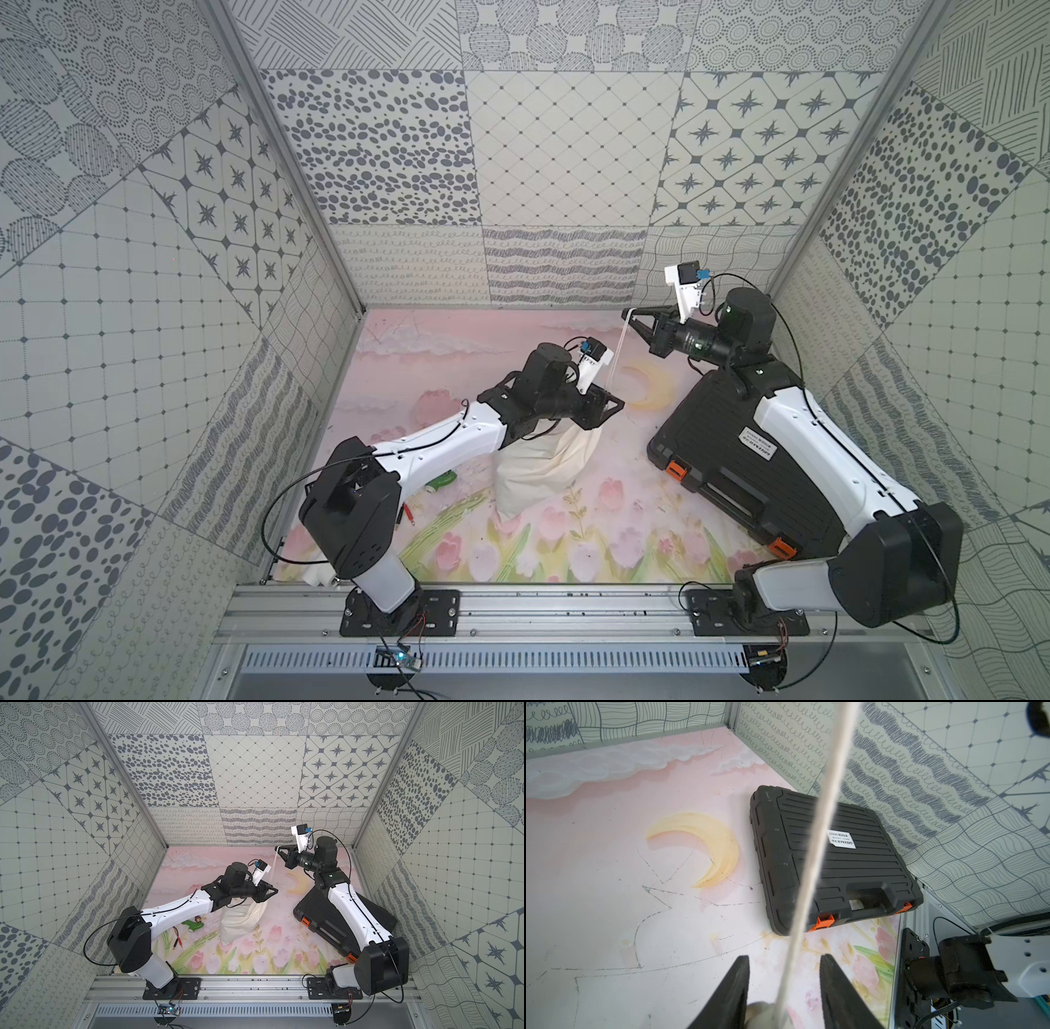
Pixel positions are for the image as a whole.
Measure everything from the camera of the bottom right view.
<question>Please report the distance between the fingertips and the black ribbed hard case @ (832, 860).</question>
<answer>10.8 in.</answer>
